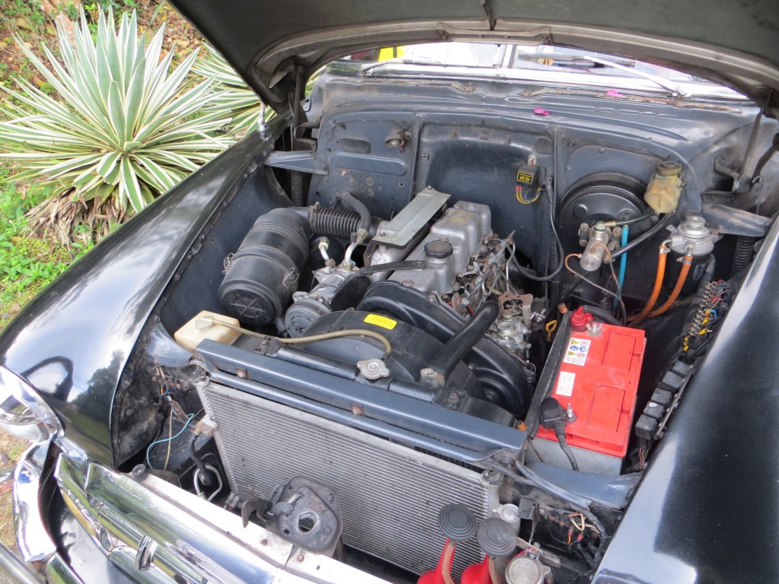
(1) What distance is there between the air filter canister at (x=265, y=267) and the blue wire at (x=622, y=264), in meters? A rough figure will do. Just the number.
Solution: 0.8
(2) Tell me the distance from the camera to the blue wire at (x=622, y=264). Use meters. A rough figure will do. Just the number.
Solution: 1.9
(3) From where this photo was taken, how far away is the radiator hose at (x=460, y=344), in meters? A rough figure will do. Just the number.
Solution: 1.6
(4) Say whether the air filter canister sits closer to the lens than the red car battery does.
Solution: nope
